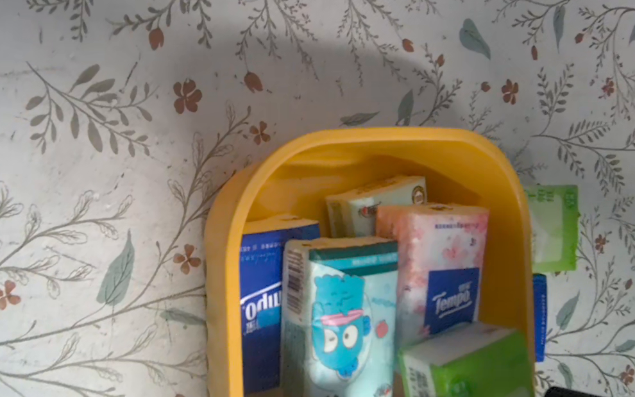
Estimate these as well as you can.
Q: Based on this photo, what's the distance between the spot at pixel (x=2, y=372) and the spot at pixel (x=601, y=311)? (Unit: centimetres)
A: 41.4cm
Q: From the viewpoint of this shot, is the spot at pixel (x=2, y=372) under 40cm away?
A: Yes
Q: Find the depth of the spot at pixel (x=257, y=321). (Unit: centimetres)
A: 20.0cm
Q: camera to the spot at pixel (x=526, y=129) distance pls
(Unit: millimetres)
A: 346mm
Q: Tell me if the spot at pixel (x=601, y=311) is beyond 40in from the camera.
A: No
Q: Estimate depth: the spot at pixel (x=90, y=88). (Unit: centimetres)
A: 18.2cm
